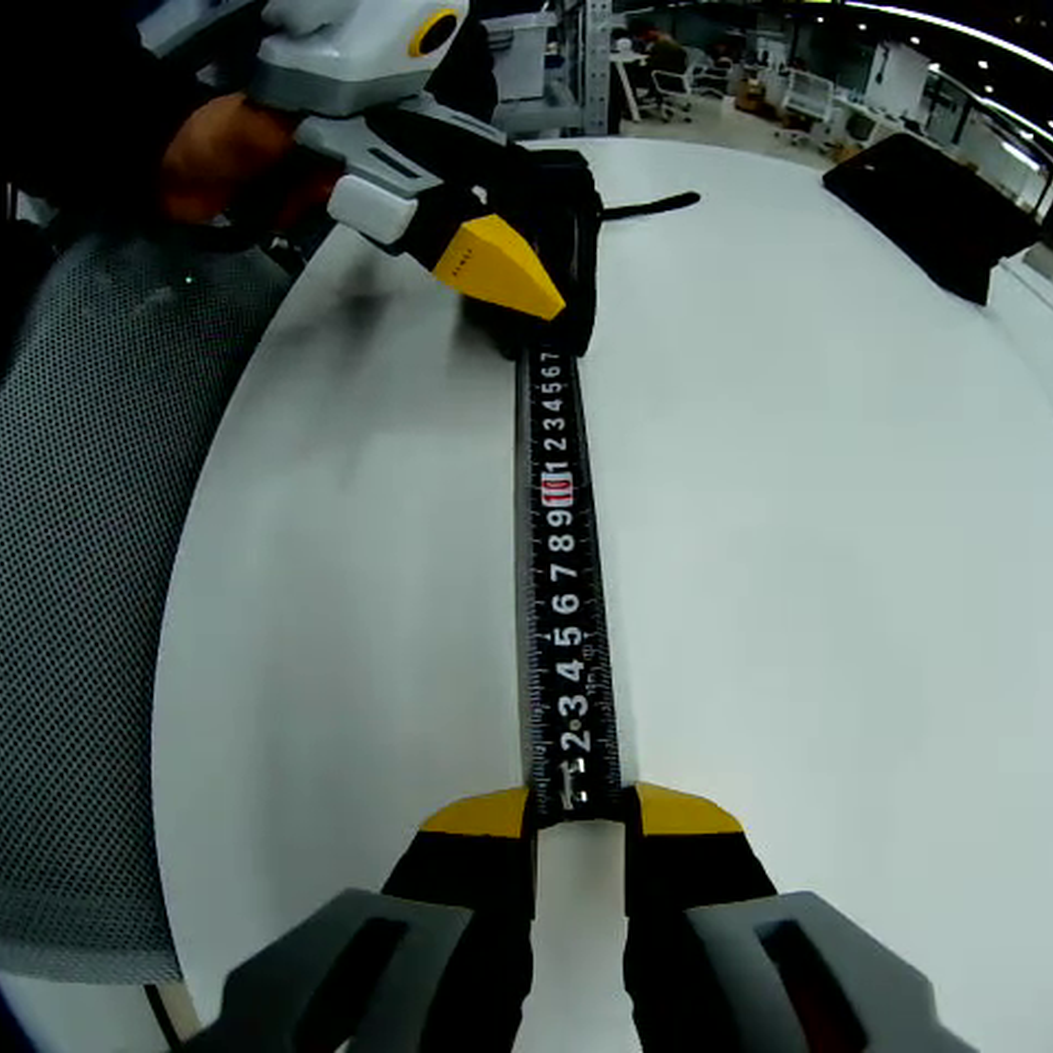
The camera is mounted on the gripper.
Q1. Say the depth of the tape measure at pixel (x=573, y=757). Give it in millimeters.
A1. 109

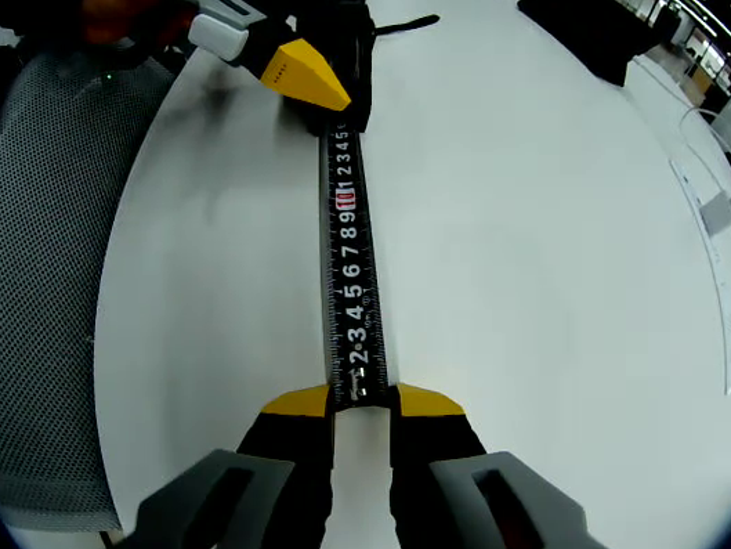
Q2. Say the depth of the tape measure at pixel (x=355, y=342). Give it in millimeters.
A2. 113

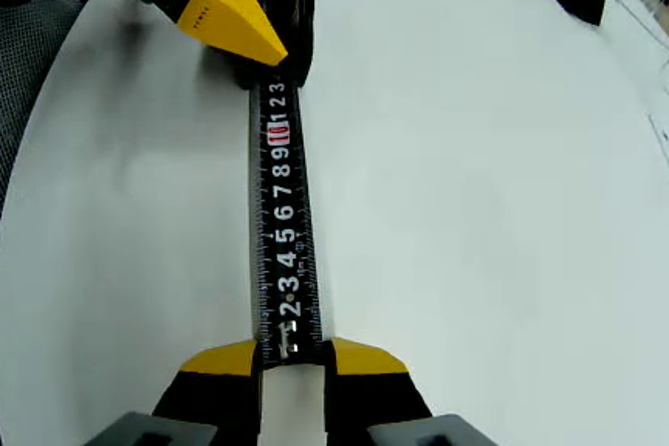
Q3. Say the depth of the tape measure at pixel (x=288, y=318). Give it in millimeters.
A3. 109

